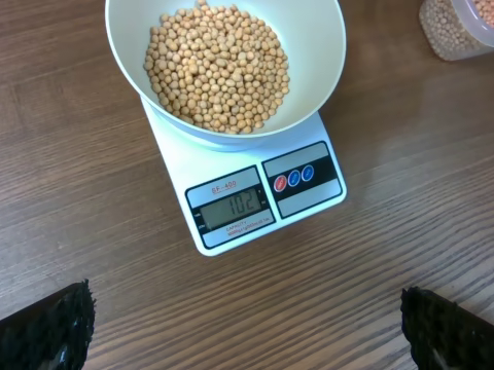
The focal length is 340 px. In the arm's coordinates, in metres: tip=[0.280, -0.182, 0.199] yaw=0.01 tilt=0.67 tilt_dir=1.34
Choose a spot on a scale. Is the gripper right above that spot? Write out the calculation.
Scale: pixel (253, 189)
Going straight down, the gripper lands at: (210, 267)
Error right in the picture ≈ 0.035 m
Error up in the picture ≈ 0.069 m
Picture right, in the arm's axes = (cos(yaw), sin(yaw)) = (cos(0.01), sin(0.01)) = (1.000, 0.010)
Picture up, in the arm's axes = (-sin(yaw), cos(yaw)) = (-0.010, 1.000)
Move = error right · picture right + error up · picture up = 0.035 · (1.000, 0.010) + 0.069 · (-0.010, 1.000) = (0.034, 0.069) m
Goal = tip + move = (0.280, -0.182) + (0.034, 0.069) = (0.314, -0.113) m
Distance to move = √(0.034² + 0.069²) = 0.077 m
Lined up (within 0.02 m)? 0.077 ≥ 0.02, so no
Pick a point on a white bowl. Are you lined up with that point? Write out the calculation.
White bowl: pixel (307, 22)
Going straight down, the gripper lands at: (210, 267)
Error right in the picture ≈ 0.068 m
Error up in the picture ≈ 0.202 m
Picture right, in the arm's axes = (cos(yaw), sin(yaw)) = (cos(0.01), sin(0.01)) = (1.000, 0.010)
Picture up, in the arm's axes = (-sin(yaw), cos(yaw)) = (-0.010, 1.000)
Move = error right · picture right + error up · picture up = 0.068 · (1.000, 0.010) + 0.202 · (-0.010, 1.000) = (0.066, 0.203) m
Goal = tip + move = (0.280, -0.182) + (0.066, 0.203) = (0.346, 0.021) m
Distance to move = √(0.066² + 0.203²) = 0.213 m
Lined up (within 0.02 m)? 0.213 ≥ 0.02, so no
